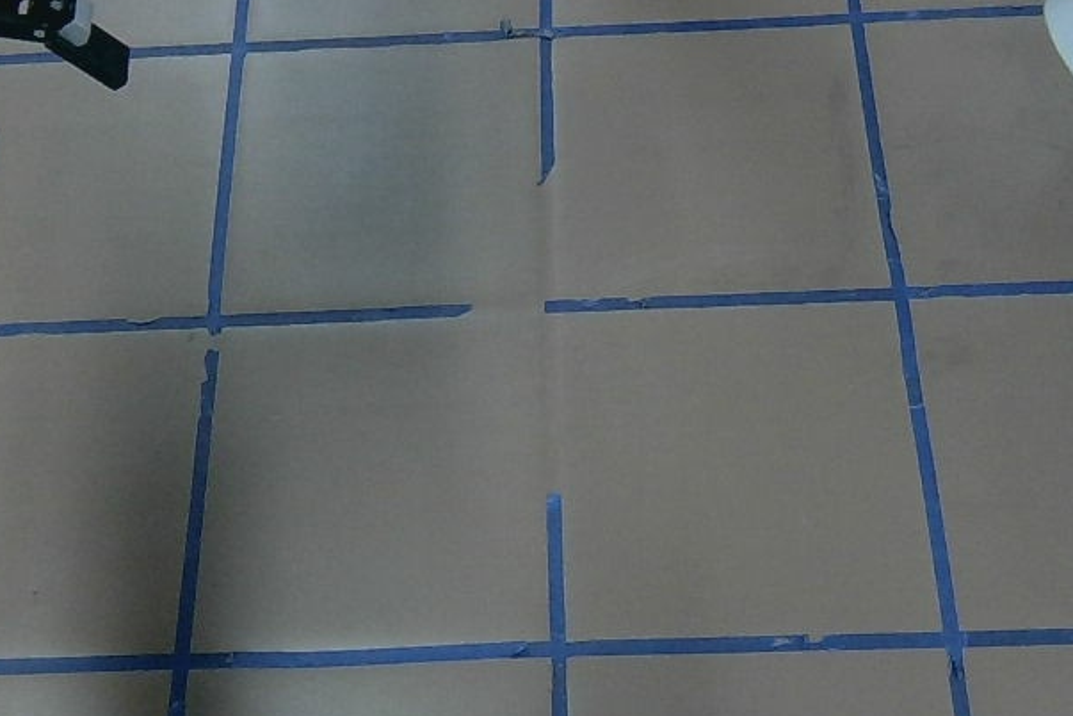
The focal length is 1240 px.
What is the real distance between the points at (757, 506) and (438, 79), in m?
0.41
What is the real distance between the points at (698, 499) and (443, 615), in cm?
18.3
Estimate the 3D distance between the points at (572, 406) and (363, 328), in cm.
15.9
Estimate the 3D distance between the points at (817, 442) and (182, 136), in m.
0.53
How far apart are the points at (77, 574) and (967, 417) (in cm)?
60.3
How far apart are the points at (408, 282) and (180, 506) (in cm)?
22.2
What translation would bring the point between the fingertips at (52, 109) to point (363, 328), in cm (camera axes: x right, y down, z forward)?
9.6, 9.8, 33.0
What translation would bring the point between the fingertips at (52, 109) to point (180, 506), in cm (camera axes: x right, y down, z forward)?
-2.1, 21.7, 28.3
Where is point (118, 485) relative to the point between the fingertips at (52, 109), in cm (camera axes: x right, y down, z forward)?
-6.7, 20.5, 29.7
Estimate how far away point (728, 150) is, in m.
0.93
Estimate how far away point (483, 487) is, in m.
0.83
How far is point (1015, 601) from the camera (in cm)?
78.0
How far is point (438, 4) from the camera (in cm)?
99.9
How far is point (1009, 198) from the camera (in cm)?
90.2
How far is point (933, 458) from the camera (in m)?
0.83
